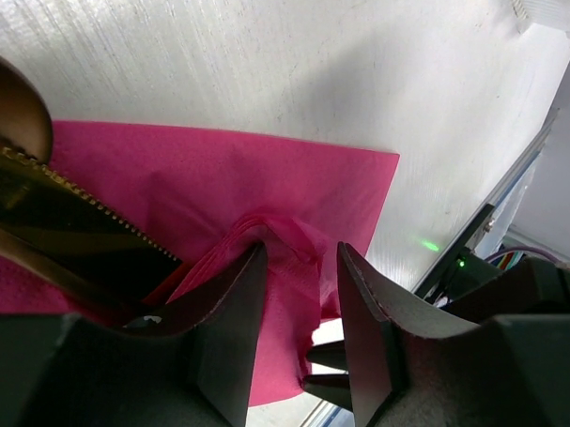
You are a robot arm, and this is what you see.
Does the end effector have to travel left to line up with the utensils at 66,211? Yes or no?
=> yes
